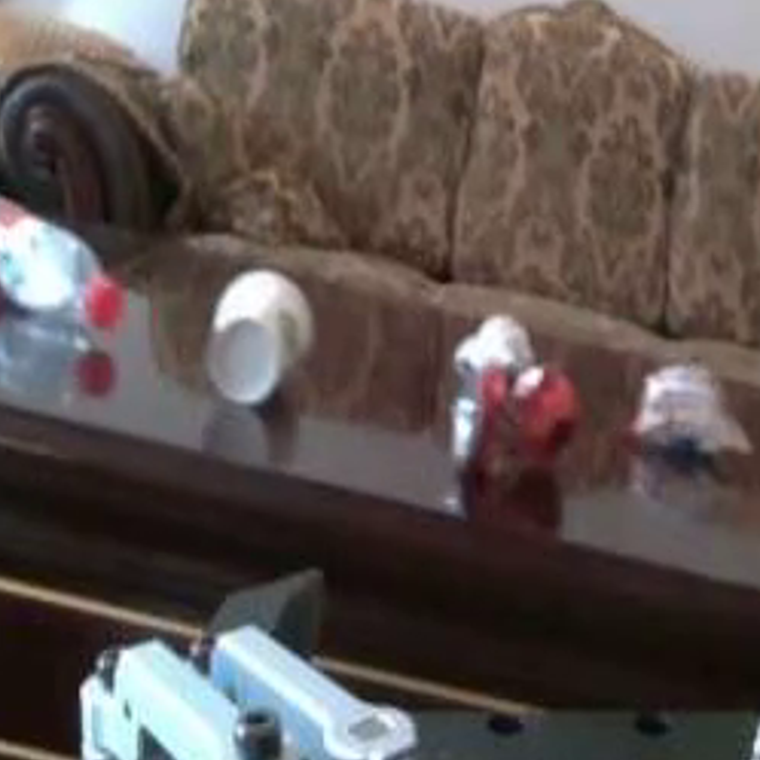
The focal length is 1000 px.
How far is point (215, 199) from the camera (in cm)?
215.0
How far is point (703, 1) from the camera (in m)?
2.90
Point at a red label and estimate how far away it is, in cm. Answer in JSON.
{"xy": [28, 260], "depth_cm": 93.8}
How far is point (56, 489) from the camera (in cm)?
70.9
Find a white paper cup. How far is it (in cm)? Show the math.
Pixel: (254, 334)
Endpoints: (210, 315), (300, 360)
Size in pixels = sqrt((300 - 210)**2 + (360 - 315)**2) = 101 px
True size ~ 7.9 cm
Depth = focal length * true size / size in pixels = 1000 * 7.9 / 101 = 78.2 cm
